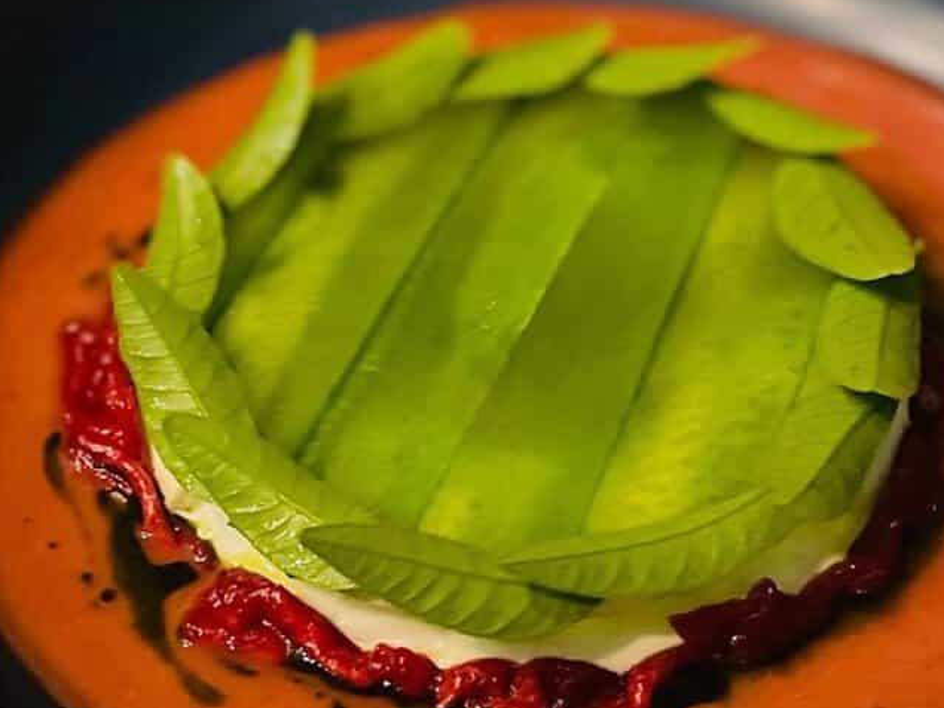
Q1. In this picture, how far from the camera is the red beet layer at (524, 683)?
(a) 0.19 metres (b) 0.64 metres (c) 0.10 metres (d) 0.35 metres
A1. (d) 0.35 metres

